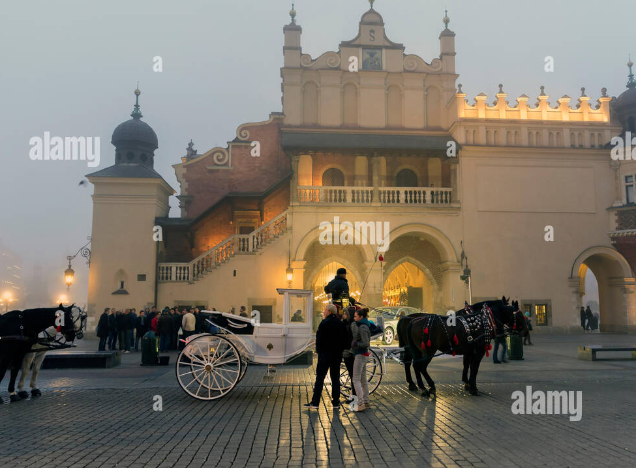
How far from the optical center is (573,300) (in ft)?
83.8

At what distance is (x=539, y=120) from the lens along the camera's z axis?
27.3 m

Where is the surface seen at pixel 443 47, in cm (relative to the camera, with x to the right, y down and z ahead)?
(805, -1194, 3028)

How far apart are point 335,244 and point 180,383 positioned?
18.3 metres

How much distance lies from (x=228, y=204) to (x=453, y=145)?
13.7 m

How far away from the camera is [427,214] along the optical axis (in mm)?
25715

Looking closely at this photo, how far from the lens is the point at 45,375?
41.4 ft

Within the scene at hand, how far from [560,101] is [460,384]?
2377 centimetres

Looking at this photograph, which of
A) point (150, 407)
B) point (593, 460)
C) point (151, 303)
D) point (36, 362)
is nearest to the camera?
point (593, 460)

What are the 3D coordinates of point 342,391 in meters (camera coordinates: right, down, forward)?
(0.49, 3.18, 9.26)

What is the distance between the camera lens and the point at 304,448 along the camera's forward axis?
210 inches

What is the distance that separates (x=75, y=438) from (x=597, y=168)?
29.3 metres

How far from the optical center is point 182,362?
9.01 metres

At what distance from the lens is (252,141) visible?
3062cm

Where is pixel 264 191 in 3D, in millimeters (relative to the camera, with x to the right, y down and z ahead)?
(-3142, -2472, 28428)

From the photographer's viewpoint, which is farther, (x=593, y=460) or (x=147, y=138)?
(x=147, y=138)

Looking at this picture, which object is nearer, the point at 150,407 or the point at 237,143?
the point at 150,407

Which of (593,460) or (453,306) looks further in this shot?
(453,306)

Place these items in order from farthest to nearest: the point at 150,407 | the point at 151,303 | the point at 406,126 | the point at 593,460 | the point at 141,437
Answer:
1. the point at 406,126
2. the point at 151,303
3. the point at 150,407
4. the point at 141,437
5. the point at 593,460

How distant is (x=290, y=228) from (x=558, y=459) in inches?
820

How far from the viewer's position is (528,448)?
5.14 meters

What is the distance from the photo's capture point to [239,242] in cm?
2479

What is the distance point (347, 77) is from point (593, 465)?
27.7 meters
